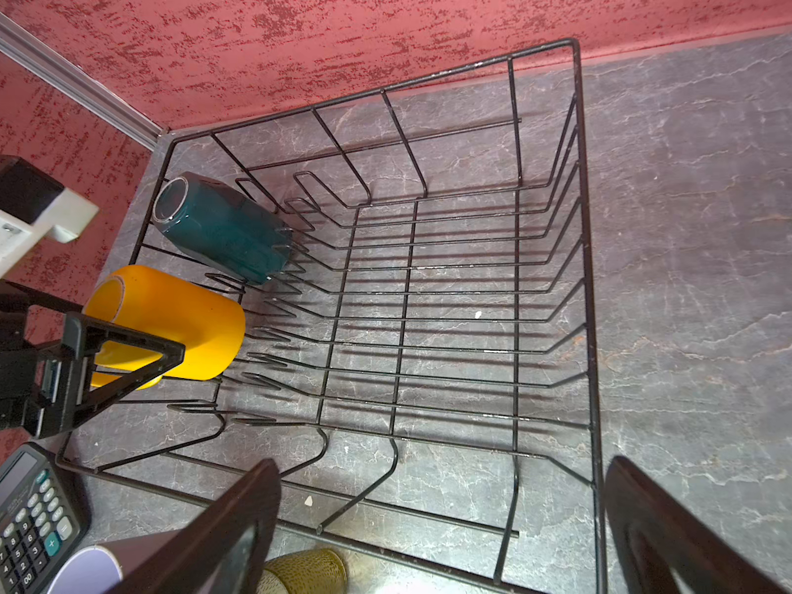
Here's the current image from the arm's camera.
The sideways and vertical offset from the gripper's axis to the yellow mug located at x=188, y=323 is 8.6 inches left and 2.6 inches down.
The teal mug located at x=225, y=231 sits 13.0 inches from the gripper's fingertips.
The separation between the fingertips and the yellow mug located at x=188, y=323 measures 11.5 inches.
